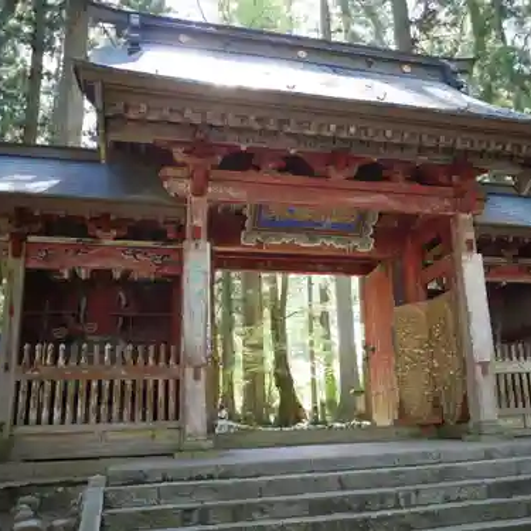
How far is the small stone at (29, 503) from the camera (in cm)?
494.1
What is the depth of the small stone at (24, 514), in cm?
464.8
